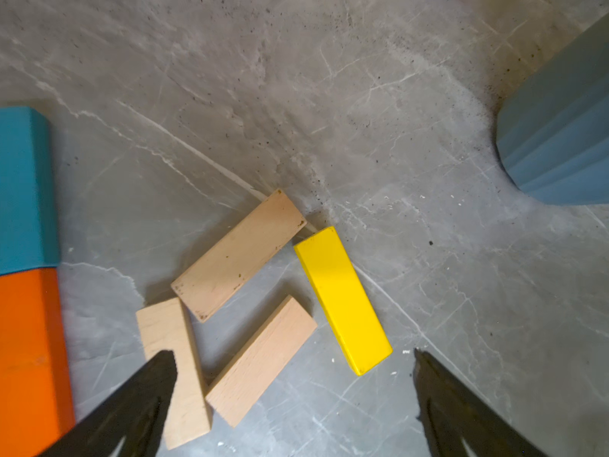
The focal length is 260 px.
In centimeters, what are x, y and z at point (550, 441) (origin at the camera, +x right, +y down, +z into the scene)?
(19.6, 15.9, 22.1)

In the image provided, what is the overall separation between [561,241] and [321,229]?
0.746 ft

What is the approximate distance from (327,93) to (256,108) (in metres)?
0.059

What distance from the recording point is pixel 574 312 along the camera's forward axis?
241 mm

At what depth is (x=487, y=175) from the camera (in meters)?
0.235

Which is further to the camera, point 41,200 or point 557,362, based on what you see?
point 557,362

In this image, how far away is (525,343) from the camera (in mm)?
225

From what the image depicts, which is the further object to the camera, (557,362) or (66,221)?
(557,362)

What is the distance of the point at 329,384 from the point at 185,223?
5.67 inches

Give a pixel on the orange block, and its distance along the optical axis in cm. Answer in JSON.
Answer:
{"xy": [21, 309], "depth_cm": 12.9}

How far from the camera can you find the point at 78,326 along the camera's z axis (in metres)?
0.146

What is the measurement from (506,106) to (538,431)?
9.89 inches

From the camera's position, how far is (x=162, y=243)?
0.535 ft

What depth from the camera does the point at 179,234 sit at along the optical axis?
167 mm

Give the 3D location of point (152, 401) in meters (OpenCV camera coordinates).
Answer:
(-0.049, 0.052, 0.081)

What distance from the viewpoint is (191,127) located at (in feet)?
0.574

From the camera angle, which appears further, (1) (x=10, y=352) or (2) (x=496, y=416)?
(1) (x=10, y=352)

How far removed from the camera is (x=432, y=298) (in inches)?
8.21

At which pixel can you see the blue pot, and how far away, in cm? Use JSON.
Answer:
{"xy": [586, 118], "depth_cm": 16.9}
